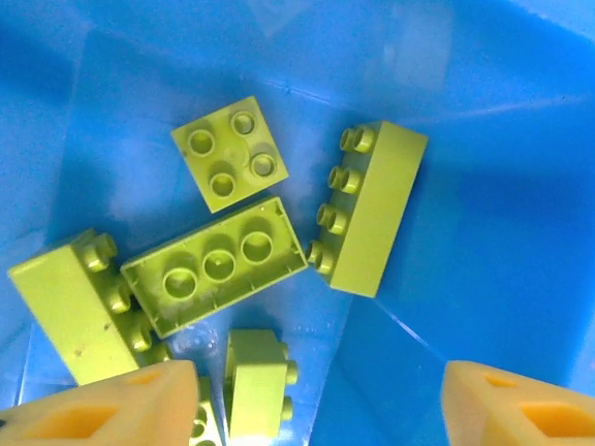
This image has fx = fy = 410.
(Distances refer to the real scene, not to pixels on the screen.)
Question: How distant is pixel (317,182) from pixel (388,284)?
Answer: 5.1 centimetres

Question: At what distance from the camera does pixel (248,174) appear?
Answer: 14.5 centimetres

Question: Give me the depth of pixel (317,182).
Answer: 17.1 centimetres

Question: Kindly provide the distance between pixel (236,179) and pixel (459,174).
Answer: 7.6 centimetres

Question: Need to know the nearer one: pixel (258,274) or pixel (459,174).
Answer: pixel (459,174)

Question: what depth is pixel (236,179) at
Answer: 14.5 centimetres

Question: Along the viewing direction, how far away is pixel (432,375)?
Answer: 12.6 centimetres

